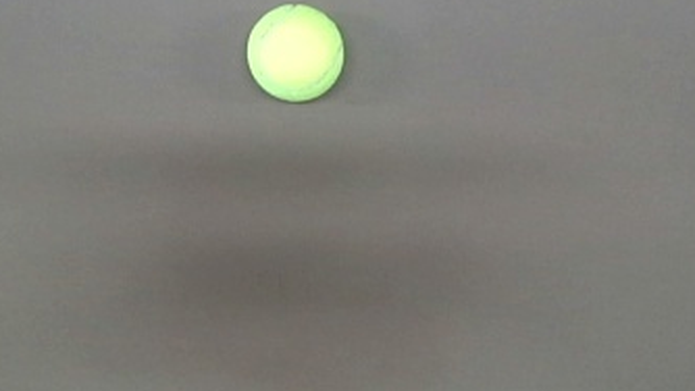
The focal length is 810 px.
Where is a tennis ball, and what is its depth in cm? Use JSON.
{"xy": [292, 55], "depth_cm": 53.4}
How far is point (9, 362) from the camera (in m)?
0.62
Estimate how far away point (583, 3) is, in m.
0.57
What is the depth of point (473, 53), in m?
0.58
